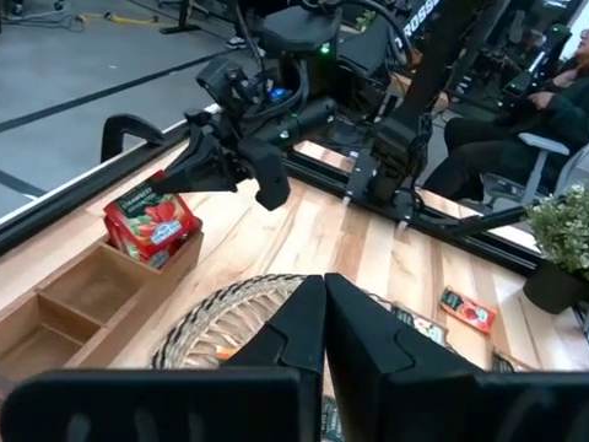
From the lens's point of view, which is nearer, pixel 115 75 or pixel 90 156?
pixel 90 156

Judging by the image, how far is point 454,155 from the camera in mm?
2195

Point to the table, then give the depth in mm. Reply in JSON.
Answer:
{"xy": [385, 268], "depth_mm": 594}

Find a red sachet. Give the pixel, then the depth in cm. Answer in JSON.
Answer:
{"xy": [150, 226], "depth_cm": 40.7}

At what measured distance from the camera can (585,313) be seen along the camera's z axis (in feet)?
2.108

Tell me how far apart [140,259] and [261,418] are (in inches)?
15.47

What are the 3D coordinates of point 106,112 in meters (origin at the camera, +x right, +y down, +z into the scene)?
(-1.225, -0.706, 2.565)

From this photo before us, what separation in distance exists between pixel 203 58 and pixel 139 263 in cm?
425.0

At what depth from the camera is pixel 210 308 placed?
422 mm

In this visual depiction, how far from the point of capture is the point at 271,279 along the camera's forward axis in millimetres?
487

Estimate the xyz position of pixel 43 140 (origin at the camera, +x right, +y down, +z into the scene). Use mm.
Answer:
(-1344, -430, 2099)

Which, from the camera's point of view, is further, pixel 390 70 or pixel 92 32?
pixel 92 32

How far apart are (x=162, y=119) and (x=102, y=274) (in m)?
2.560

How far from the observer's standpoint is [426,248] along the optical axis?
0.680 metres

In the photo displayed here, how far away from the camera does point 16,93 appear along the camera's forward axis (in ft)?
7.894

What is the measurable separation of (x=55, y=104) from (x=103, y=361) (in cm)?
264.3

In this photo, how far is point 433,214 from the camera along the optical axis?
0.752 m

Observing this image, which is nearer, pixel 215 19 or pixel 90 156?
pixel 90 156

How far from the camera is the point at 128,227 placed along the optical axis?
39.3 cm
